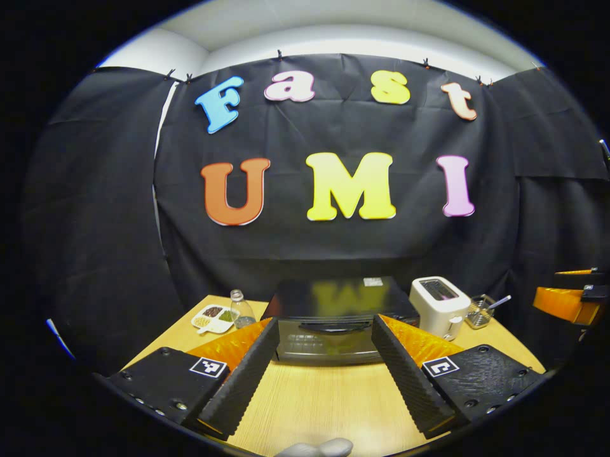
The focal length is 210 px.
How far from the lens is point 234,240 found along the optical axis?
0.774m

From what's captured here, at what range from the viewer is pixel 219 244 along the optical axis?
78.0cm

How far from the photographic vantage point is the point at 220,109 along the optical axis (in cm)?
70.8

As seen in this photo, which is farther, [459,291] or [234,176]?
[234,176]

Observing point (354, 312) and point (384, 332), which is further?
point (354, 312)

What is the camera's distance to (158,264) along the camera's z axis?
2.374 feet

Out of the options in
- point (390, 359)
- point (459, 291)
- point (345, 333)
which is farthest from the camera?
point (459, 291)

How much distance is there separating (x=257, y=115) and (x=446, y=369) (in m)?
0.936

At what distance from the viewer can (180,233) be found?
771 millimetres

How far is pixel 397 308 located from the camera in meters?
0.339

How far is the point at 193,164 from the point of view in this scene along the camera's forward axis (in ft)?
2.443

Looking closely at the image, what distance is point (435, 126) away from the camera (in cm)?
62.1

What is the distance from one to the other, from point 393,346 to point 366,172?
28.74 inches

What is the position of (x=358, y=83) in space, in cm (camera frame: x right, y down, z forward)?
(20.4, -72.0, 63.9)

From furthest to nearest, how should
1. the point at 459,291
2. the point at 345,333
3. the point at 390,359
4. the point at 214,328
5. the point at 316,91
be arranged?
the point at 316,91
the point at 214,328
the point at 459,291
the point at 345,333
the point at 390,359

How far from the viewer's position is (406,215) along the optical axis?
2.318 feet

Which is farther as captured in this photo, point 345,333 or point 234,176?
point 234,176

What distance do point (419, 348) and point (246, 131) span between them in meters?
0.890

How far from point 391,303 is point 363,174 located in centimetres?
54.9

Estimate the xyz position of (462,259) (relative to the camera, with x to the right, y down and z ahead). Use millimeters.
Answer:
(662, 150, 661)

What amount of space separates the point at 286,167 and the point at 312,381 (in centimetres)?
77.5

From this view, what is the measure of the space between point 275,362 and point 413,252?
0.652 metres

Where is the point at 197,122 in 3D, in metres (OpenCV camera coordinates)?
(-0.510, -0.552, 0.715)
